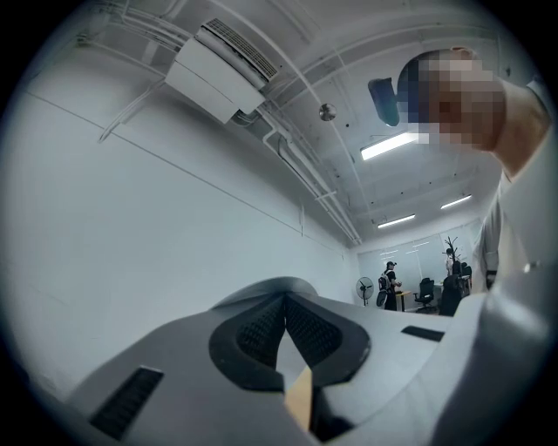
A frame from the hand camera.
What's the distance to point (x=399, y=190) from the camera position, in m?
Its depth is about 3.095 meters.
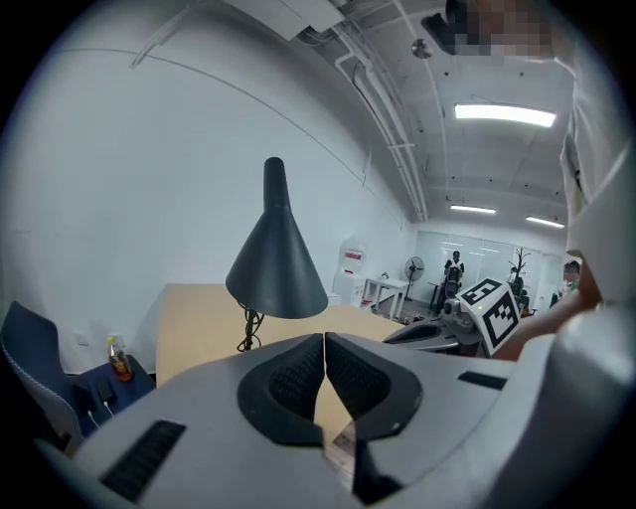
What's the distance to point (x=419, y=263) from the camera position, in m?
Its depth is about 4.381 meters.
